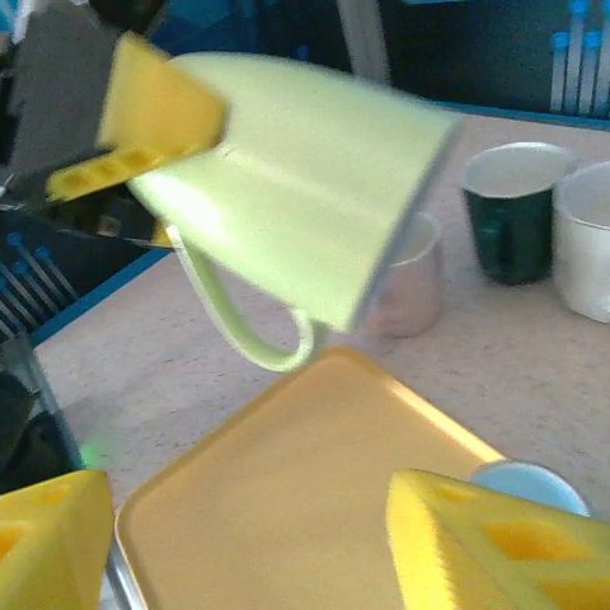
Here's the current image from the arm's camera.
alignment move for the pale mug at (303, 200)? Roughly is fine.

To point right at the pale mug at (303, 200), I need to shift 17 millimetres right and 35 millimetres up.

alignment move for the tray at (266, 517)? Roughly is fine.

To point right at the tray at (266, 517), I need to shift 18 millimetres right and 250 millimetres down.

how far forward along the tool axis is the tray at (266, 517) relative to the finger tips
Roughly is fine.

Along the tool axis, the tray at (266, 517) sits beyond the tool tip by 212 millimetres.

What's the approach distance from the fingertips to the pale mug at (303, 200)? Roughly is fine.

Along the gripper's pointing direction, the pale mug at (303, 200) lies ahead of the fingertips by 83 millimetres.

